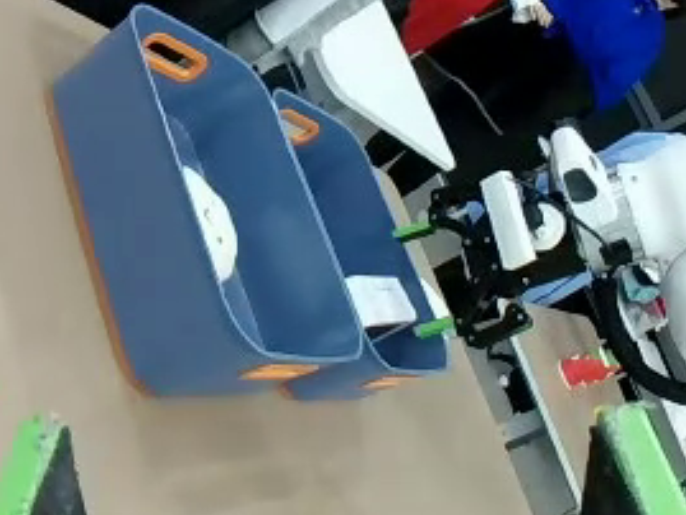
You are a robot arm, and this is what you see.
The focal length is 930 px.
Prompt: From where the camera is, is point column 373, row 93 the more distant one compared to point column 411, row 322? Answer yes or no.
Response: Yes.

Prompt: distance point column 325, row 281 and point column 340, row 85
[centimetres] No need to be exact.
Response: ~72cm.

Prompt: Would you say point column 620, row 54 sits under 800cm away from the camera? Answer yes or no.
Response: Yes.

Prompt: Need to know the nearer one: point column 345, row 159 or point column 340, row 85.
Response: Point column 345, row 159.

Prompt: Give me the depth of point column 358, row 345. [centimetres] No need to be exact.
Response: ~72cm.

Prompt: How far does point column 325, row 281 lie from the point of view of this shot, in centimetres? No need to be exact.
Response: ~76cm.

